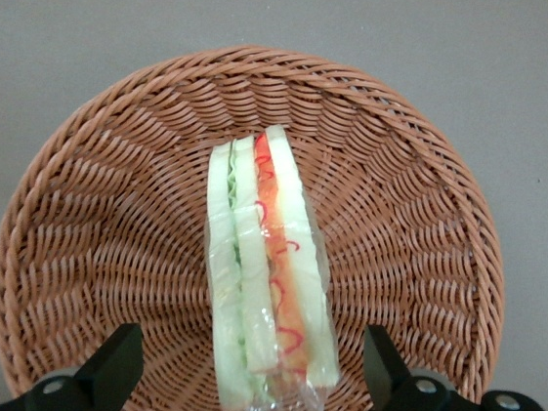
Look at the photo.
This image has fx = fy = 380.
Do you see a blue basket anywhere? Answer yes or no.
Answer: No.
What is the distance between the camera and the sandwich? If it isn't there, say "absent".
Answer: 161 mm.
